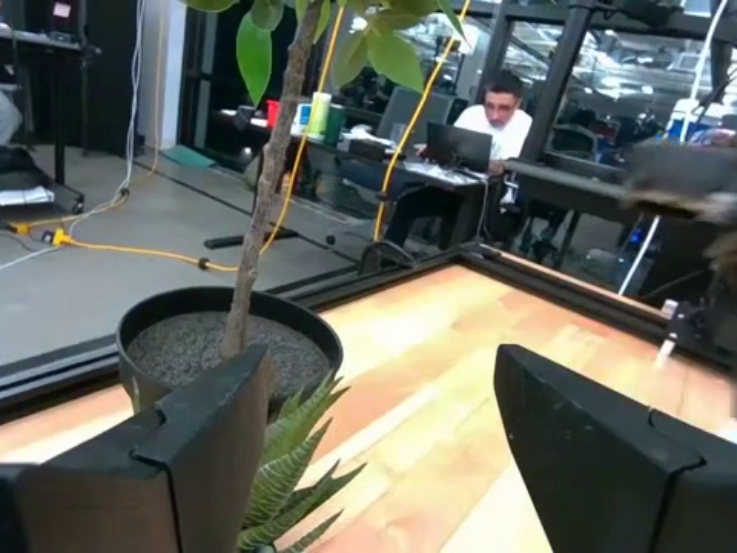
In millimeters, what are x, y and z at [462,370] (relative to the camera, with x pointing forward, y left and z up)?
(488, -90, -91)

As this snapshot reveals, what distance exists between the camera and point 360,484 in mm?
319

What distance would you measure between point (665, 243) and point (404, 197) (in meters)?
1.272

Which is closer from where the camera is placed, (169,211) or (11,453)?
(11,453)

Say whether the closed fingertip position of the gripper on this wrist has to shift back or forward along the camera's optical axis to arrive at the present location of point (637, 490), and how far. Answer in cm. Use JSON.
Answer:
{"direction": "back", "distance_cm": 4.5}

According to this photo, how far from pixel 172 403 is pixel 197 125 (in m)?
3.897

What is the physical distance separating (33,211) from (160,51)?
161.5 cm

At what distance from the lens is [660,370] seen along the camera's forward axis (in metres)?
0.591

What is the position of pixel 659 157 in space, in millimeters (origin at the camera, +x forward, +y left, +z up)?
(210, -117, 48)

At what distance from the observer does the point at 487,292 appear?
70.1cm

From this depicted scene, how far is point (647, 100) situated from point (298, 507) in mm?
3067

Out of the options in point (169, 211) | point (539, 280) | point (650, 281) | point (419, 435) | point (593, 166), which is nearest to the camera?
point (419, 435)

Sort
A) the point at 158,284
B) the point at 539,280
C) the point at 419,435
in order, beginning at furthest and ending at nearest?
1. the point at 158,284
2. the point at 539,280
3. the point at 419,435

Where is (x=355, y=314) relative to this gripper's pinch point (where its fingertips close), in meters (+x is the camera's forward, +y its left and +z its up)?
(0.435, 0.017, -0.021)

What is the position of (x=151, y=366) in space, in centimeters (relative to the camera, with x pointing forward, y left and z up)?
(24.0, 10.9, -4.5)

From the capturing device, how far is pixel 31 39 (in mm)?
1961

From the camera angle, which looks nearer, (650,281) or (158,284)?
(650,281)

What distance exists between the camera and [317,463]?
12.81 inches

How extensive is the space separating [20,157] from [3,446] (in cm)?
259.3

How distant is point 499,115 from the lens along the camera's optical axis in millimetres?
2236

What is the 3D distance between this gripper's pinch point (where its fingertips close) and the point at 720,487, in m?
0.066

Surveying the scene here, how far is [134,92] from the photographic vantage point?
3.215 metres

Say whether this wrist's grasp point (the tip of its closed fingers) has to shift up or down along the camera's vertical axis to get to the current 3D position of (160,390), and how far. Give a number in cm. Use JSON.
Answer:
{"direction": "down", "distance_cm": 3.0}

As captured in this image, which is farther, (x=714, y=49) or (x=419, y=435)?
(x=714, y=49)

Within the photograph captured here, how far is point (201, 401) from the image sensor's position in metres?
0.074

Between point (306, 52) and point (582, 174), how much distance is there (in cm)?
98.4

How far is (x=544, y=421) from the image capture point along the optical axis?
8.7 cm
